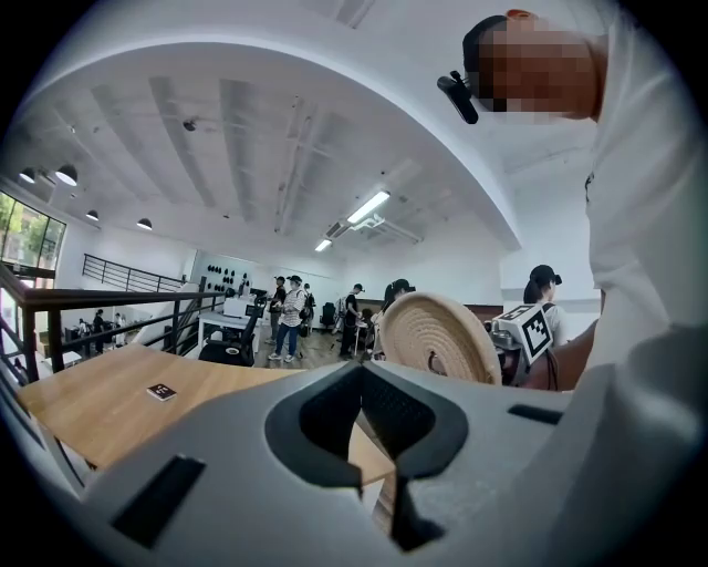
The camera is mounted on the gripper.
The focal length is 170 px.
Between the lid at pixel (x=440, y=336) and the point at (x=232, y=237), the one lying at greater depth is the point at (x=232, y=237).
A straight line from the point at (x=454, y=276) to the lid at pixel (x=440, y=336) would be 3.01 metres long.
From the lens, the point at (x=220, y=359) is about 1.34 metres away.
